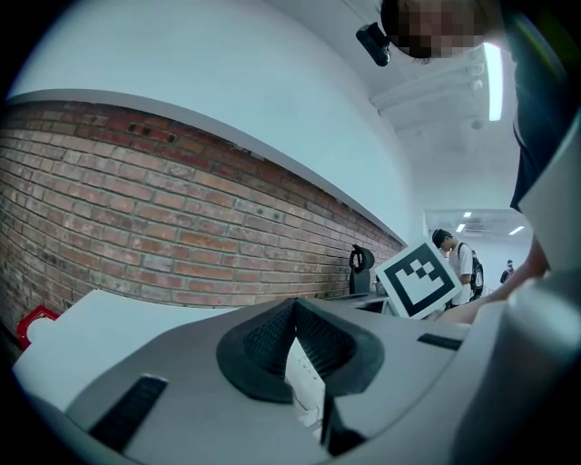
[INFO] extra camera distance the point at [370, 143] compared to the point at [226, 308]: 0.439 meters
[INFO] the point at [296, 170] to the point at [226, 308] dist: 0.690 meters
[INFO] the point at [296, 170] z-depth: 0.601 meters
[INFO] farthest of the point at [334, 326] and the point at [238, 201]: the point at [238, 201]
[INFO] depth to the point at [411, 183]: 2.020 meters
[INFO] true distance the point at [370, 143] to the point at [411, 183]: 1.926 meters
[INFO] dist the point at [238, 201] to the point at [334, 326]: 0.563 meters
